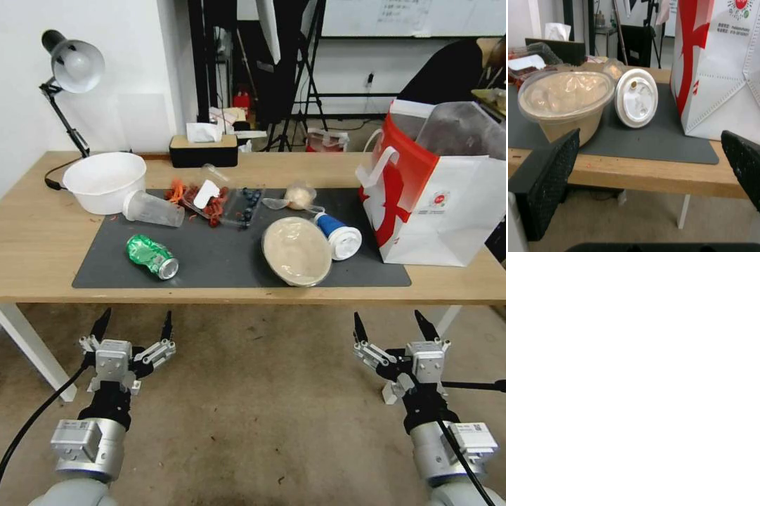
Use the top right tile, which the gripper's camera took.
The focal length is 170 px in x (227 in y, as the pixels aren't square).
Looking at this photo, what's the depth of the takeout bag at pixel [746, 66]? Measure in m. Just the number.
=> 0.298
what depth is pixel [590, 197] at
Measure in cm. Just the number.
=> 125.1
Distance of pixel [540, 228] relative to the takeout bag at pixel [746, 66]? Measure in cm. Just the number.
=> 34.8
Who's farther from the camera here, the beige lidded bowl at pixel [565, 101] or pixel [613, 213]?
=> pixel [613, 213]
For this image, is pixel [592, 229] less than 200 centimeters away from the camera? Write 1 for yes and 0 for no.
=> 1
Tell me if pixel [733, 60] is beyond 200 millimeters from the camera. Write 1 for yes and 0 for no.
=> 1
